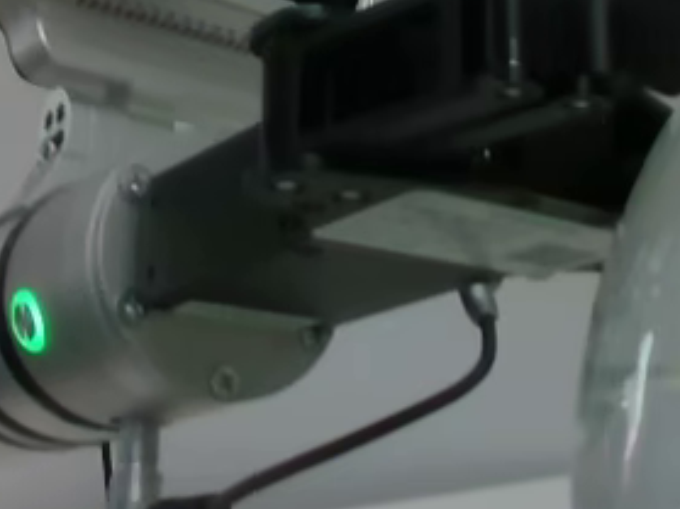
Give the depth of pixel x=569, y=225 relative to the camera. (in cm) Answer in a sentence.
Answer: The range from the camera to pixel x=569, y=225 is 21.8 centimeters.
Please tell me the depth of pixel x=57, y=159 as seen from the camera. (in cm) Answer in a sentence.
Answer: The z-distance from the camera to pixel x=57, y=159 is 33.4 centimeters.
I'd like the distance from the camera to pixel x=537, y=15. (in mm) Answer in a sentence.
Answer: The camera sees pixel x=537, y=15 at a depth of 173 millimeters.
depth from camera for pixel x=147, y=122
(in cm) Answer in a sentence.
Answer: The camera sees pixel x=147, y=122 at a depth of 35.0 centimeters.
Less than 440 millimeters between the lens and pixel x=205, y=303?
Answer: Yes
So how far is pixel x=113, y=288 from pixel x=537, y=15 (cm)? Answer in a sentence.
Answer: The distance from pixel x=113, y=288 to pixel x=537, y=15 is 13.2 centimeters.
